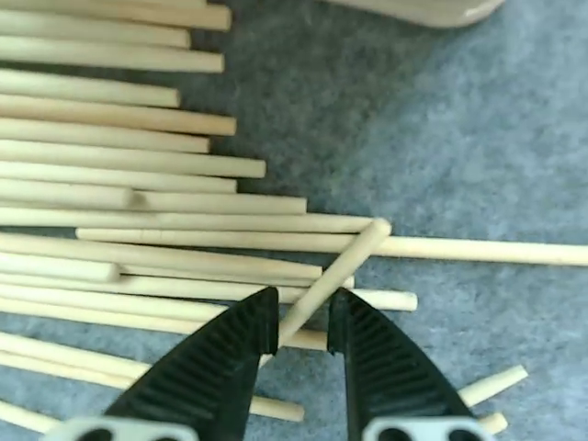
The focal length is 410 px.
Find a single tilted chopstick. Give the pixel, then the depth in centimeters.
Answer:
[353, 253], 11.6 centimeters

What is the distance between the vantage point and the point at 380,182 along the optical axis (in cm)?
11.3

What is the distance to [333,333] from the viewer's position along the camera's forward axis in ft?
0.375

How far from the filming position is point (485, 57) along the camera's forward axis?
0.101 metres

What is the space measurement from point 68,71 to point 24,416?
12.1 cm

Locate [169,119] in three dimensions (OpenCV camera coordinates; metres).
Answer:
(-0.035, -0.026, 0.107)

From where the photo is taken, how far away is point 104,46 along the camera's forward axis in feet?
0.331

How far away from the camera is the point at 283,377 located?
0.138 metres

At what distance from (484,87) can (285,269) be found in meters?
0.071

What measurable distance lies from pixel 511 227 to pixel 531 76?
0.040 meters

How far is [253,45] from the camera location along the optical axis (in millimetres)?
103

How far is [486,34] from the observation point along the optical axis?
3.90 inches

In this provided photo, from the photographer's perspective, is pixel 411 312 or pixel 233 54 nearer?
pixel 233 54

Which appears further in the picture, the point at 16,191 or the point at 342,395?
the point at 342,395

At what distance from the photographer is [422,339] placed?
0.425 feet

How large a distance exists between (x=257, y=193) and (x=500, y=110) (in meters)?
0.067

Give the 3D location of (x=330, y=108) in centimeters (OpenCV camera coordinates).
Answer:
(0.7, -2.9, 10.7)
